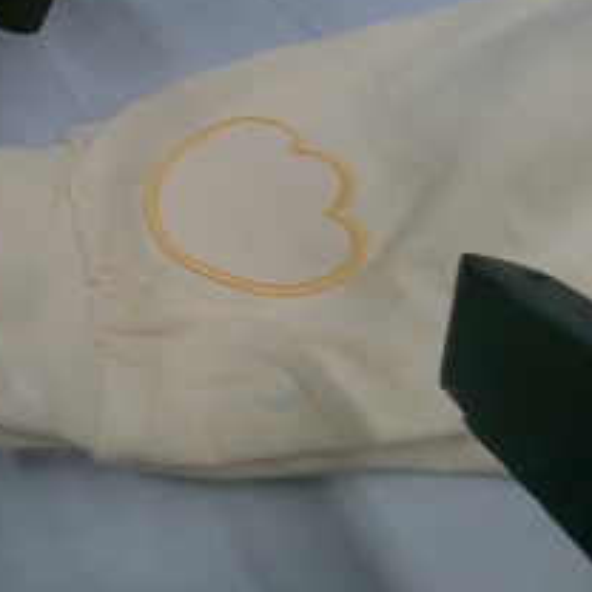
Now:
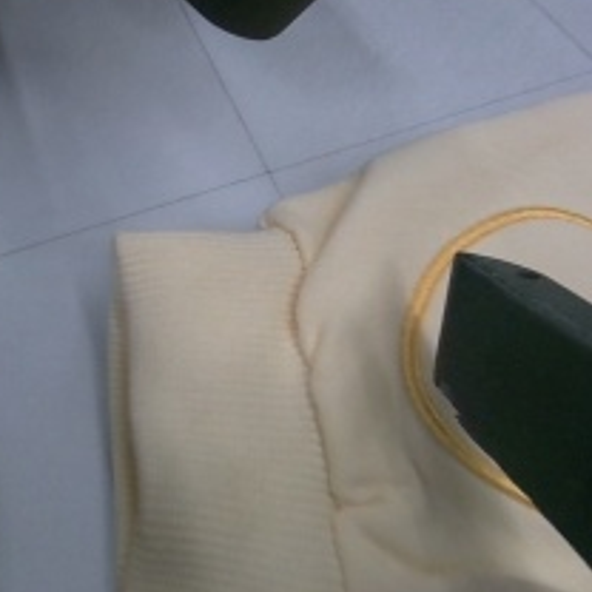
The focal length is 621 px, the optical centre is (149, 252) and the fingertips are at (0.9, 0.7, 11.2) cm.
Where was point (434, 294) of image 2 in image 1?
[167, 174]
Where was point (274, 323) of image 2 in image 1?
[56, 192]
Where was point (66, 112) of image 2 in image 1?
out of view
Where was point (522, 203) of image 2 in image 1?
[229, 113]
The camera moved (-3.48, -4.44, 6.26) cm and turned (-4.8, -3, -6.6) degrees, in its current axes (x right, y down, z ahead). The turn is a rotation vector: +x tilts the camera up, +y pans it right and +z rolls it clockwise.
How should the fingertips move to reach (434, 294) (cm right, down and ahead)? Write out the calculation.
Match in image 1: (167, 174)
Lens distortion: small
Corrected for the turn = (167, 174) rotated by (4.8, 3, 6.6) degrees = (212, 125)
Parallax in x = 212 − 434 = -222 px
Pixels from centre = 212 − 149 = 63 px
Depth = (focal length × move right − pixels from centre × move ahead) / parallax = (621 × (-3.48) − 63 × 6.26) / (-222) = (-2161.08 − 394.38) / (-222) = -2555.46 / (-222) = 11.5 cm
Right of the camera = (x − centre x) × depth / focal length = (434 − 149) × 11.5 / 621 = 5.3 cm
Down from the camera = (y − centre y) × depth / focal length = (294 − 252) × 11.5 / 621 = 0.8 cm
Offset = (right, down, depth) − fingertips = (5.3, 0.8, 11.5) − (0.9, 0.7, 11.2) = (4.4, 0.1, 0.3) cm
Would the fingertips close on that exact spot? maybe
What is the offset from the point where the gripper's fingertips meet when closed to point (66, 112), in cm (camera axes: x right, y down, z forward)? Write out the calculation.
Match in image 1: out of view, so can't triangulate
Estimated depth ≈ 17.7 cm
Right of the camera = (x − centre x) × depth / focal length = (66 − 149) × 17.7 / 621 = -2.4 cm
Down from the camera = (y − centre y) × depth / focal length = (112 − 252) × 17.7 / 621 = -4.0 cm
Offset = (right, down, depth) − fingertips = (-2.4, -4.0, 17.7) − (0.9, 0.7, 11.2) = (-3.3, -4.7, 6.5) cm
Would the fingertips close on that exact spot? no
